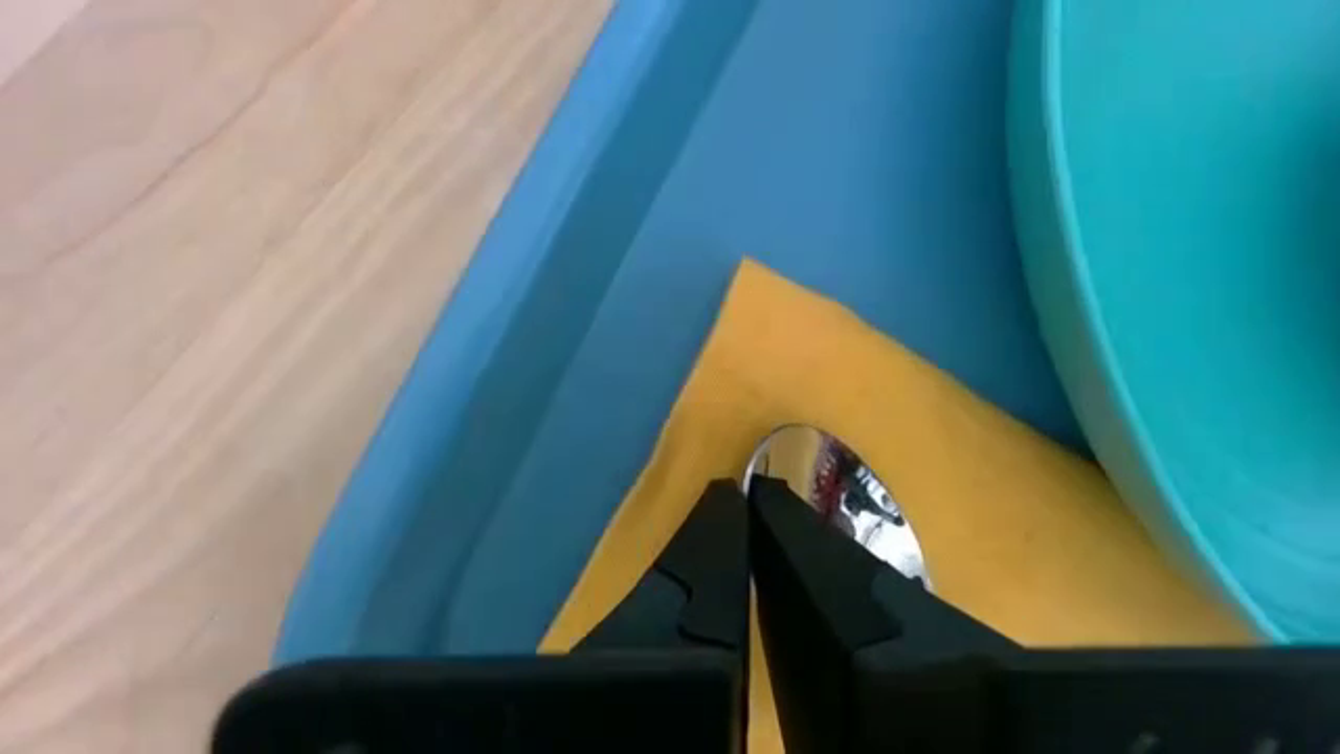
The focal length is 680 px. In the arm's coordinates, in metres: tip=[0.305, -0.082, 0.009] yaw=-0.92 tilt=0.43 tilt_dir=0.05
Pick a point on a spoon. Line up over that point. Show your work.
Spoon: at (851, 503)
Spot straight below the gripper: (724, 495)
Gap right in the image ~ 0.019 m
Gap up in the image ~ 0.000 m
Image right, in the arm's axes = (cos(yaw), sin(yaw)) = (cos(-0.92), sin(-0.92)) = (0.606, -0.796)
Image up, in the arm's axes = (-sin(yaw), cos(yaw)) = (0.796, 0.606)
Move = gap right * image right + gap up * image up = 0.019 * (0.606, -0.796) + 0.000 * (0.796, 0.606) = (0.012, -0.015) m
Target = tip + move = (0.305, -0.082) + (0.012, -0.015) = (0.317, -0.097) m
Length of the move = sqrt(0.012**2 + (-0.015)**2) = 0.019 m
Already lined up (within 0.02 m)? 0.019 < 0.02, so yes
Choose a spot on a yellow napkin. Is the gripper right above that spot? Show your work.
Yellow napkin: at (840, 398)
Spot straight below the gripper: (724, 495)
Gap right in the image ~ 0.020 m
Gap up in the image ~ 0.016 m
Image right, in the arm's axes = (cos(yaw), sin(yaw)) = (cos(-0.92), sin(-0.92)) = (0.606, -0.796)
Image up, in the arm's axes = (-sin(yaw), cos(yaw)) = (0.796, 0.606)
Move = gap right * image right + gap up * image up = 0.020 * (0.606, -0.796) + 0.016 * (0.796, 0.606) = (0.025, -0.006) m
Target = tip + move = (0.305, -0.082) + (0.025, -0.006) = (0.330, -0.088) m
Length of the move = sqrt(0.025**2 + (-0.006)**2) = 0.026 m
Lined up (within 0.02 m)? 0.026 >= 0.02, so no
